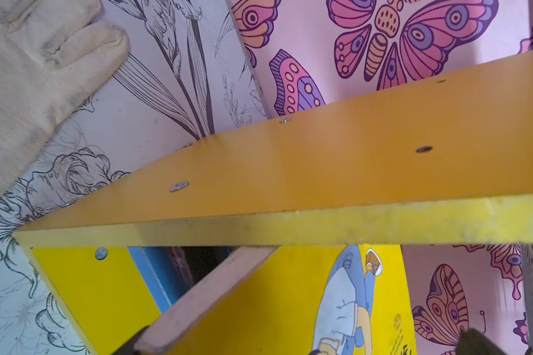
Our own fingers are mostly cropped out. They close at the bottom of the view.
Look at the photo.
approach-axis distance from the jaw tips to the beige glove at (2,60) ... 15.9 centimetres.
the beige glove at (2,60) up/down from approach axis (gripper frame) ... Up by 6.0 centimetres.
